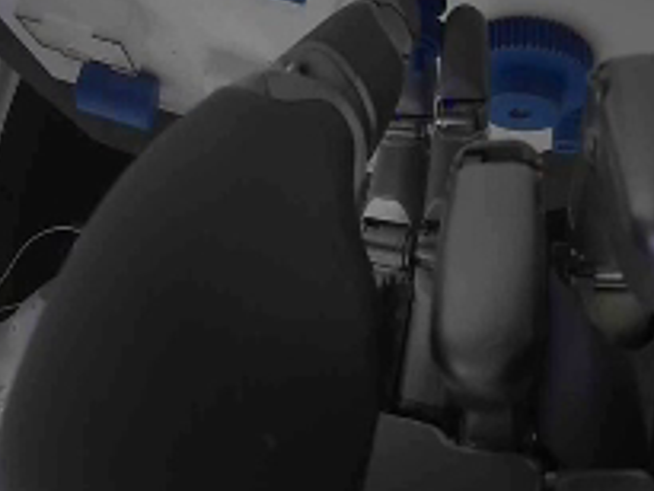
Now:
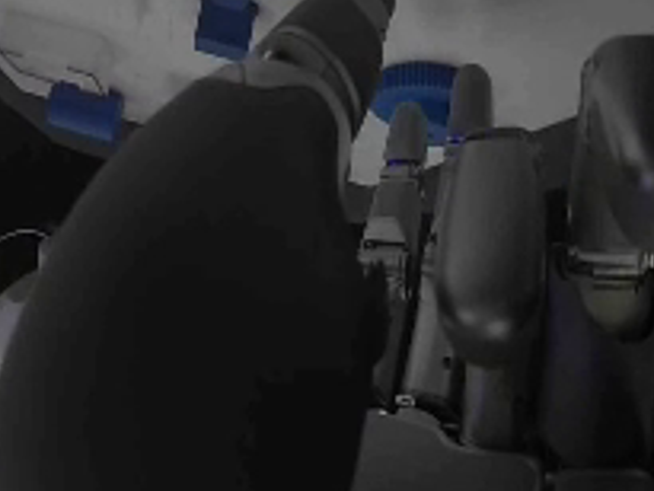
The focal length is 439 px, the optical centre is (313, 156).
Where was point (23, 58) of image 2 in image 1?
[43, 26]
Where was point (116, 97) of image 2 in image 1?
[150, 80]
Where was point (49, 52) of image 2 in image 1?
[72, 18]
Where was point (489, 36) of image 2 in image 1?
out of view
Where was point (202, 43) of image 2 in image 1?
out of view
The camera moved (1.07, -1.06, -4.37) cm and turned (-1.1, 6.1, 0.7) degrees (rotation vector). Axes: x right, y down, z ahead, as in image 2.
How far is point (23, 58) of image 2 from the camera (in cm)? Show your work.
In image 1: (43, 26)
Lens distortion: too large to triangulate
Depth: about 23.6 cm
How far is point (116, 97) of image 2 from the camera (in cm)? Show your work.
In image 1: (150, 80)
Lens distortion: too large to triangulate
Depth: about 33.7 cm
